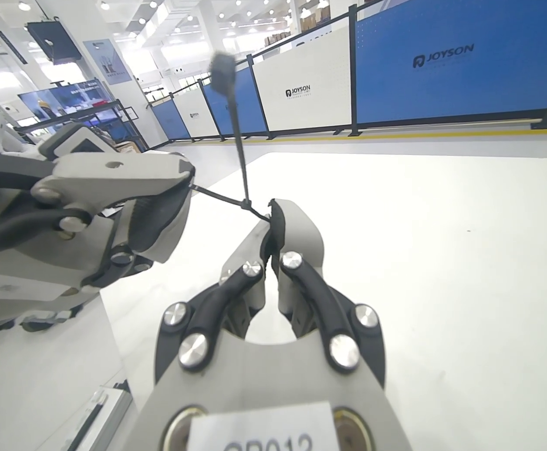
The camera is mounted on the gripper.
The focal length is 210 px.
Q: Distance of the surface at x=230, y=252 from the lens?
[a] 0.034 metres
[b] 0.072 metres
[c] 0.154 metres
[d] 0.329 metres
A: d
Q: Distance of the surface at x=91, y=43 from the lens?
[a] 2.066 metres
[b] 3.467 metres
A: b
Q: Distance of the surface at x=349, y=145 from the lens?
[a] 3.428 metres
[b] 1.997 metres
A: b
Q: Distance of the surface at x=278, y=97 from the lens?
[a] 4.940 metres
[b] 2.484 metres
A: b
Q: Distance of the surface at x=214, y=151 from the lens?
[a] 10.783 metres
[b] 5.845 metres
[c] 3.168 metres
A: c
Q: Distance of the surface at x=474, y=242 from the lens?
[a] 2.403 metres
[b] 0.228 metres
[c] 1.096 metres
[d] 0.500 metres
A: b
